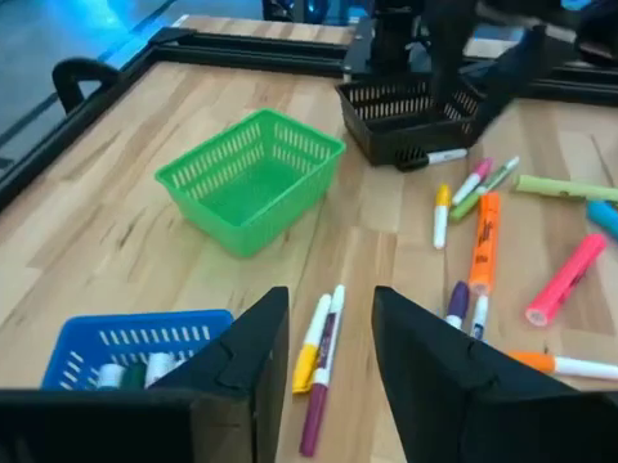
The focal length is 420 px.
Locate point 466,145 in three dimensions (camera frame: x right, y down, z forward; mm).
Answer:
(181, -99, 486)

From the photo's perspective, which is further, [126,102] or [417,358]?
[126,102]

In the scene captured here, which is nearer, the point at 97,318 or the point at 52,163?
the point at 97,318

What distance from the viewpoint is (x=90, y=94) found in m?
0.553

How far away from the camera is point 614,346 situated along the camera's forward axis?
1.067ft

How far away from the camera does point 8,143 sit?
6.502 ft

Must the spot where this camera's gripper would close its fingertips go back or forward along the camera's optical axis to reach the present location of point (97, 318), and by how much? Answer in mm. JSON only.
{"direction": "forward", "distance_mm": 164}

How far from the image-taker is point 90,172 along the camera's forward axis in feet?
1.537

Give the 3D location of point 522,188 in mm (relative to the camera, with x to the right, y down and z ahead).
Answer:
(221, -45, 440)

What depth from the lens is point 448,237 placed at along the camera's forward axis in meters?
0.402

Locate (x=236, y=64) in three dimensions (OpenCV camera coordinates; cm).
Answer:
(-11.3, -25.8, 64.2)

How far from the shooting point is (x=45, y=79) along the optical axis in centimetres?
242.3

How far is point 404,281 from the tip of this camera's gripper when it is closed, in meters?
0.269

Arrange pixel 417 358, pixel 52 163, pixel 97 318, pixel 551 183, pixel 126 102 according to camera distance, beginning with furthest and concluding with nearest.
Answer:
1. pixel 126 102
2. pixel 52 163
3. pixel 551 183
4. pixel 97 318
5. pixel 417 358

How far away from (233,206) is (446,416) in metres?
0.379

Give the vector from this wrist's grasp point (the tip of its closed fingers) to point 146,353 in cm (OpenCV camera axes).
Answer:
(-12.3, 6.7, 18.3)

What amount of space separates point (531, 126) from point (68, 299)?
0.554 meters

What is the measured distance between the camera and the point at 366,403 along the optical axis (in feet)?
0.963

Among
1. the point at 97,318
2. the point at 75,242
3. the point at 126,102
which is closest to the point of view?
the point at 97,318

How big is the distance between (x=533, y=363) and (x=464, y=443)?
11.31 inches

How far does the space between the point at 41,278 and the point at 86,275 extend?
4.1 centimetres

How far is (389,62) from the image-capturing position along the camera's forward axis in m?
0.581

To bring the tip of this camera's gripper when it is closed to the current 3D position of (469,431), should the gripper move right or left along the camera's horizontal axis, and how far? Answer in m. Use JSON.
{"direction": "right", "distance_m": 0.017}

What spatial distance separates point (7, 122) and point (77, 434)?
2656mm

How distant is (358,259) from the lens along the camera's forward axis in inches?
15.10

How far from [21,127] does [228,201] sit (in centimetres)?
220.2

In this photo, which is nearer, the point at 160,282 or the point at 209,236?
the point at 160,282
